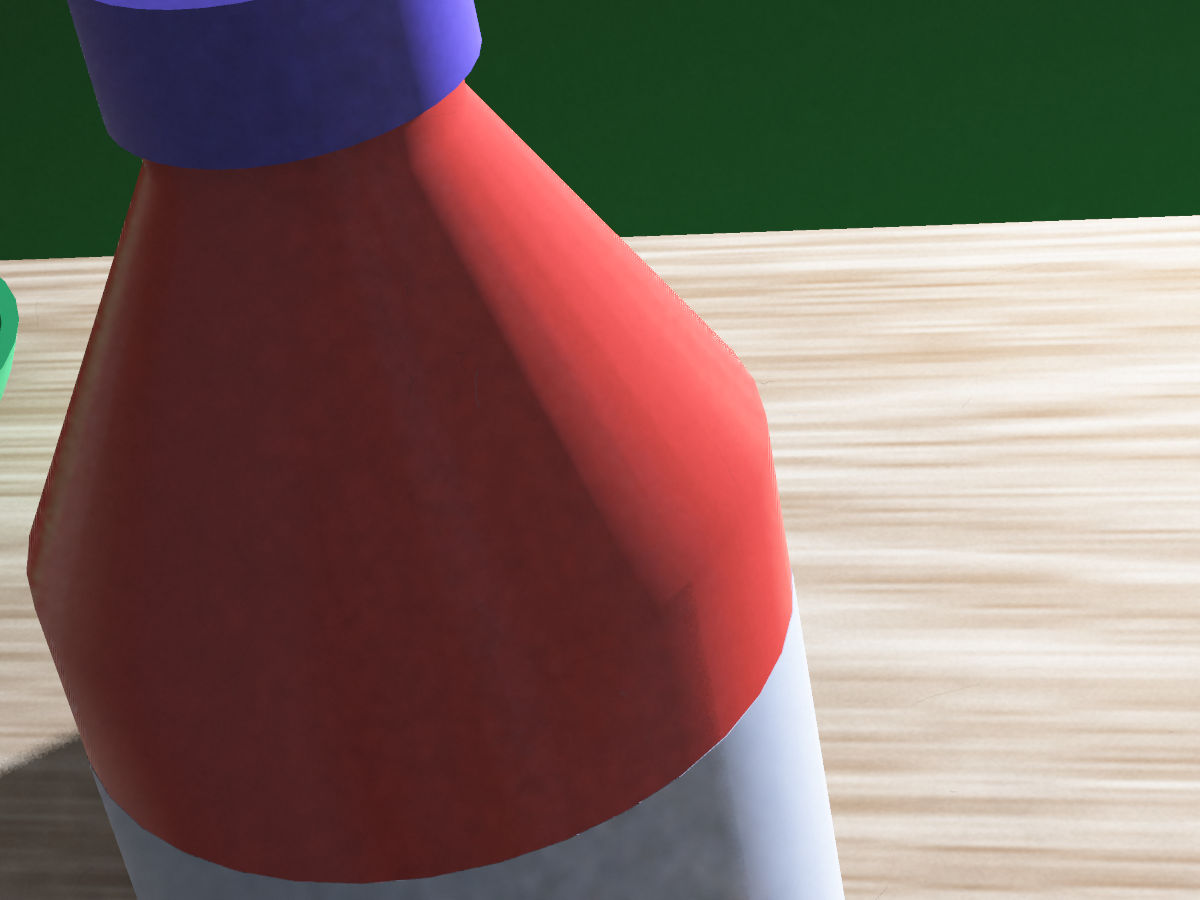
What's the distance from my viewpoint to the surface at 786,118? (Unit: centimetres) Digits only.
294.0
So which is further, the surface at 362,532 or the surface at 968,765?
surface at 968,765
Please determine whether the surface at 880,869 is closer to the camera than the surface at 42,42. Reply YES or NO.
YES
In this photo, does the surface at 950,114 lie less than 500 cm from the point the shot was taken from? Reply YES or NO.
YES
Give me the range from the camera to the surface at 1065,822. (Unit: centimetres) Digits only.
35.6
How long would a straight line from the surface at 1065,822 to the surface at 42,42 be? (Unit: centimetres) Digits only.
321.5
